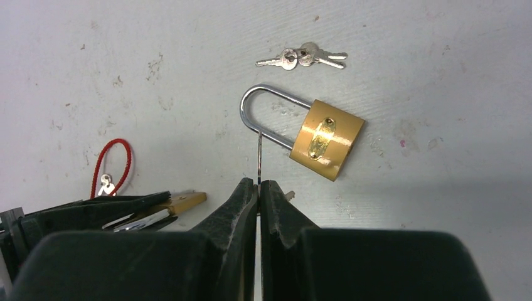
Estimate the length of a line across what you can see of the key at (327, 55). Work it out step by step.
Actual span ≈ 4.5 cm
Endpoints: (297, 53), (347, 57)
Apparent span = sqrt((347 - 297)^2 + (57 - 53)^2) = 50 px
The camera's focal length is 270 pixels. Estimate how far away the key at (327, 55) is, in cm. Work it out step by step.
Depth = focal length * actual span / apparent span = 270 * 4.5 / 50 = 24.3 cm
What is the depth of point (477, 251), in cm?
19.7
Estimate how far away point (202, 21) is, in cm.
29.6
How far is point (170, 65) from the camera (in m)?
0.320
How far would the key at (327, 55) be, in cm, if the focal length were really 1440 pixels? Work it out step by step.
Depth = focal length * actual span / apparent span = 1440 * 4.5 / 50 = 129.6 cm
